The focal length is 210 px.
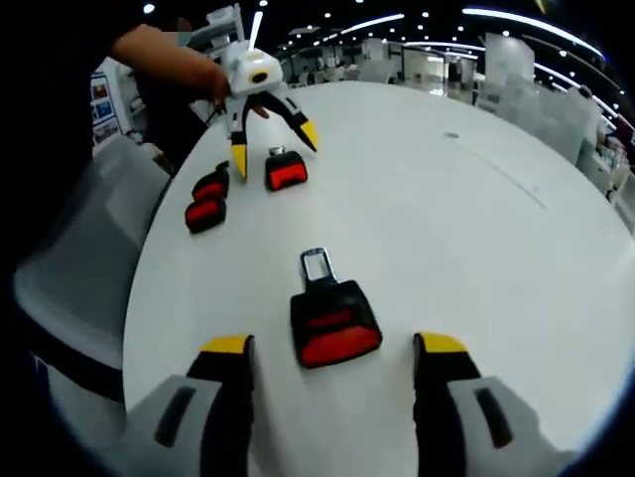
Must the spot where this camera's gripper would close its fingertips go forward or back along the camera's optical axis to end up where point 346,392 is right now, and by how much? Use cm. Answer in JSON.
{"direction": "back", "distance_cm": 2.0}

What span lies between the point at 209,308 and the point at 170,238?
0.486ft

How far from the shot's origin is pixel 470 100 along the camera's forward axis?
3158mm

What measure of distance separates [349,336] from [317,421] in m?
0.062

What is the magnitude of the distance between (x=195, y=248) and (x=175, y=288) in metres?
0.053

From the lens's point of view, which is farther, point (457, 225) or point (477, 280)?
point (457, 225)

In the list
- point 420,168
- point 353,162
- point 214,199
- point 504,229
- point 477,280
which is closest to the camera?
point 477,280

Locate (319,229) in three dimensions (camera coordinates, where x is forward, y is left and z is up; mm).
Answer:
(200, 5, 15)

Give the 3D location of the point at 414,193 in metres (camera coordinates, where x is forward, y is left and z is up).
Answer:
(0.220, -0.102, 0.059)

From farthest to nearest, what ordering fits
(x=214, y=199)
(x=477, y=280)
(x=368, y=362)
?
(x=214, y=199) > (x=477, y=280) > (x=368, y=362)

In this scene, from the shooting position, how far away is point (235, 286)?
0.167 m

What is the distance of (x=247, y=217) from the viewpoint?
0.752 feet

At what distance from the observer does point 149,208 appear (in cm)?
30.1

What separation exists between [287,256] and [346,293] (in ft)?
0.267

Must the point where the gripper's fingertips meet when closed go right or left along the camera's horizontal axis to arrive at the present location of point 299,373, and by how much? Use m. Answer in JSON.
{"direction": "left", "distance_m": 0.020}

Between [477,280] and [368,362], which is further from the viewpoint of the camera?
[477,280]

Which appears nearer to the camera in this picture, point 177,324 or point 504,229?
point 177,324

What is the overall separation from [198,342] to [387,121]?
20.72 inches

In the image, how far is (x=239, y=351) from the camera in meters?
0.088

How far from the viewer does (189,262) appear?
0.194 m

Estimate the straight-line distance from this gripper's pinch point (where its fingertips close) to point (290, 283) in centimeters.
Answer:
5.8

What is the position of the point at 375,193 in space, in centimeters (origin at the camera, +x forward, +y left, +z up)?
(22.7, -5.7, 5.8)

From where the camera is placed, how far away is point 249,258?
186mm

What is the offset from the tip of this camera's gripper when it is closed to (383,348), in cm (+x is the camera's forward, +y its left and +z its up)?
(-0.5, -3.4, -0.5)

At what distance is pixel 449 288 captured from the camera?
14.0cm

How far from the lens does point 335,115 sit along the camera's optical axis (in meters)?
0.489

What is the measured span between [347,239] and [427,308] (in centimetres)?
9.0
